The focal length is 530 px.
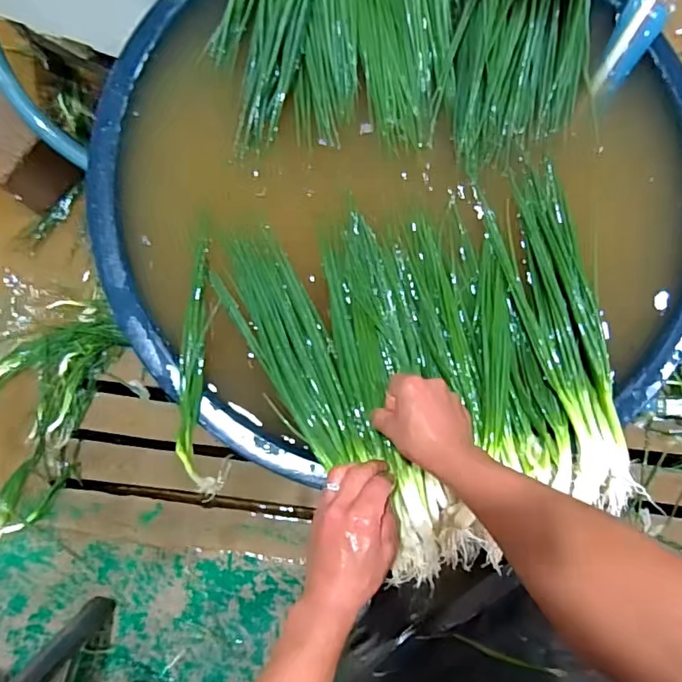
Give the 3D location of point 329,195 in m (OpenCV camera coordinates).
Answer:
(-0.011, -0.179, 0.678)

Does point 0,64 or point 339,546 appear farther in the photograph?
point 0,64

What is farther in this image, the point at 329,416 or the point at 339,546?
the point at 329,416

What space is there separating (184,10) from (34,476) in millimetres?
1078

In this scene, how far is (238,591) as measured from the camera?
1248mm

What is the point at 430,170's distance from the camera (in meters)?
0.676

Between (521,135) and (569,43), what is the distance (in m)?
0.134

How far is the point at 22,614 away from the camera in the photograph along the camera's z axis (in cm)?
125.1

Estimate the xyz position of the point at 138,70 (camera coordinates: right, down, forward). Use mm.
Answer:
(-248, -334, 707)

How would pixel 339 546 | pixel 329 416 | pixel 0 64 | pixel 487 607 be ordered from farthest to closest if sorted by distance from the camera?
pixel 0 64, pixel 487 607, pixel 329 416, pixel 339 546

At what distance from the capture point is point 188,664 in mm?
1233

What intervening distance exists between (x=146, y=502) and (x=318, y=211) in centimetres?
97.3

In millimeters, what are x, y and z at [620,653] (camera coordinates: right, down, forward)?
(169, 189, 295)

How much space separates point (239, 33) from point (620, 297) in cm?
58.0

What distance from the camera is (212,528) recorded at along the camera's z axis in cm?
129.5

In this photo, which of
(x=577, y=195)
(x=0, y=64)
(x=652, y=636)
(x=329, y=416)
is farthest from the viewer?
(x=0, y=64)

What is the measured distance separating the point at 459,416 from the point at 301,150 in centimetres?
39.3

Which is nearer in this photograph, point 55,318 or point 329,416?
point 329,416

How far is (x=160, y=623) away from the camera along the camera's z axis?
123.9 cm

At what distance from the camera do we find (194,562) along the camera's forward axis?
1.247 metres

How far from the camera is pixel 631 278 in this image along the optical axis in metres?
0.634

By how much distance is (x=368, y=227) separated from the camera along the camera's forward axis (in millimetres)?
664

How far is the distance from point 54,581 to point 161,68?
1.139m
